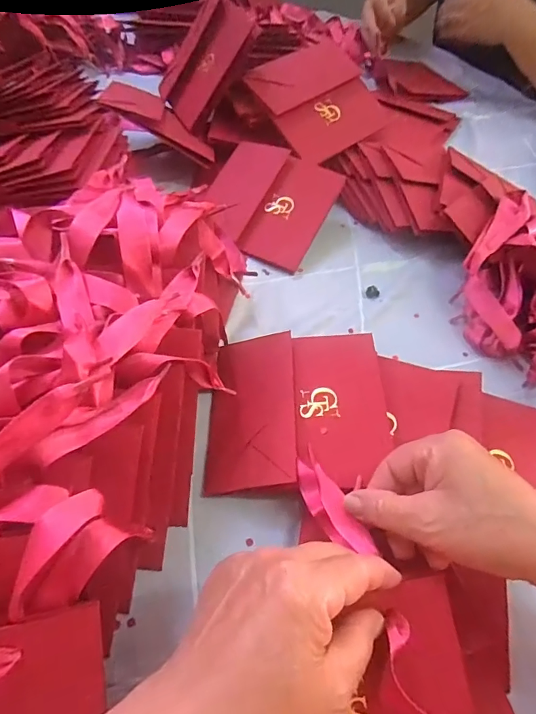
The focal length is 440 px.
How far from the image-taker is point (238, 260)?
1.393 ft

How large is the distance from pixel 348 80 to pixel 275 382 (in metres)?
0.437

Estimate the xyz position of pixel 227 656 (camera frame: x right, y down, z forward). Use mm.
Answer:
(-16, 122, 179)

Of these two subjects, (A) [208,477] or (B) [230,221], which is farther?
(B) [230,221]

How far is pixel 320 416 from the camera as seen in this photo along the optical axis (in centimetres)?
34.4

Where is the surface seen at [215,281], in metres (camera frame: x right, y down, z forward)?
(-0.048, -0.069, 0.404)

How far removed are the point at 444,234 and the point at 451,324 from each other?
0.351ft

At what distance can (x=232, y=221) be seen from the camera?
48.8 cm

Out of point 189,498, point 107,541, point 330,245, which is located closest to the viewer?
point 107,541

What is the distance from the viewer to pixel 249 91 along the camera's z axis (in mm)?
542

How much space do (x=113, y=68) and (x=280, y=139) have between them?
415 millimetres

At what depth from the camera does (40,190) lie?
0.385 meters

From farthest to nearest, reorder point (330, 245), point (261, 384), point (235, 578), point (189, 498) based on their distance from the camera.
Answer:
point (330, 245)
point (261, 384)
point (189, 498)
point (235, 578)

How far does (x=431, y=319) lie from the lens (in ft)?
1.482

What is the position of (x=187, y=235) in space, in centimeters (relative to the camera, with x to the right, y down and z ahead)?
(-6.3, -9.5, 34.4)

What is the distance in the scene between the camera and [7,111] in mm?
424

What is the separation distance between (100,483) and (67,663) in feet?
0.281

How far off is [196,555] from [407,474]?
0.152 metres

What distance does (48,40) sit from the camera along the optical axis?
690 mm

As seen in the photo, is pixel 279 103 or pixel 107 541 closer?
pixel 107 541

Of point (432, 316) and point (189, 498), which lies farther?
point (432, 316)

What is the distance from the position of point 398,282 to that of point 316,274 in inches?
3.47

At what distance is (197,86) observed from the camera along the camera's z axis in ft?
1.857
